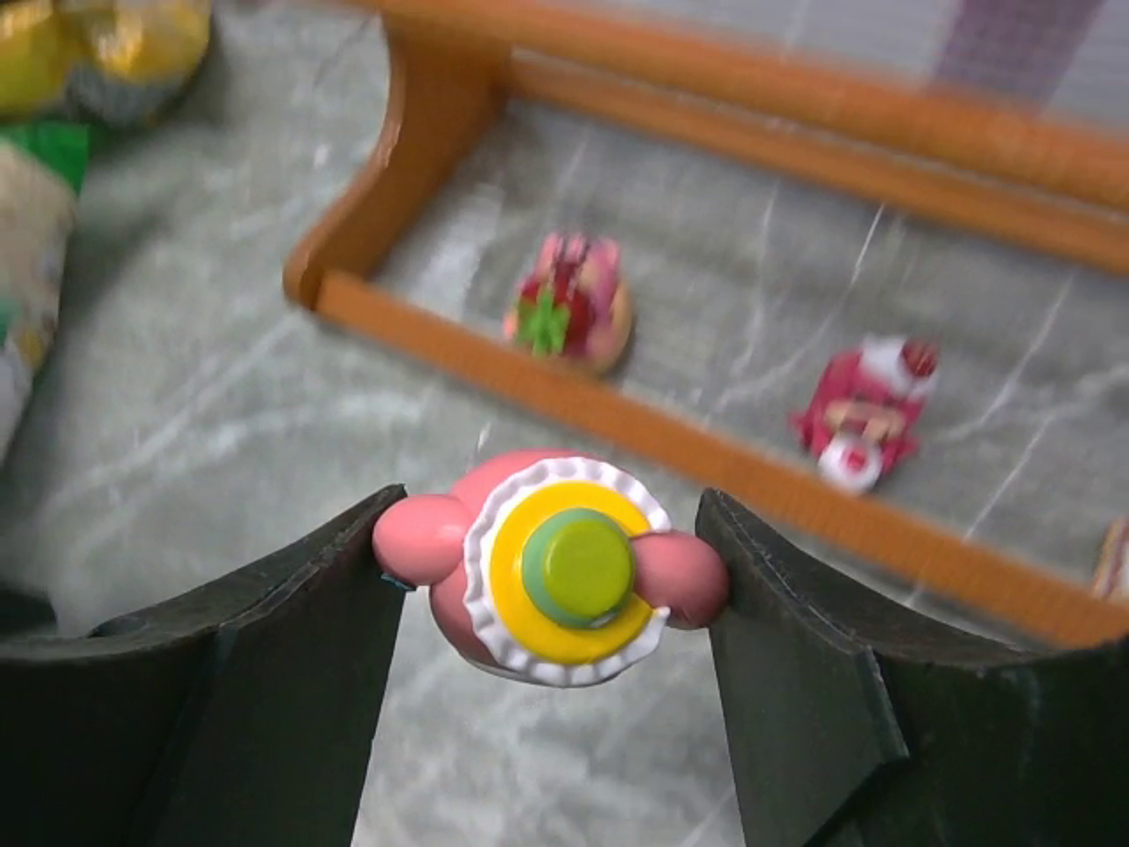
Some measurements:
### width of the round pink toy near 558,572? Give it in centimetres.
4cm

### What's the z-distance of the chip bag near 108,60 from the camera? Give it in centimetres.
37cm

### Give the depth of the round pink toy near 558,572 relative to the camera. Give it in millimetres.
95mm

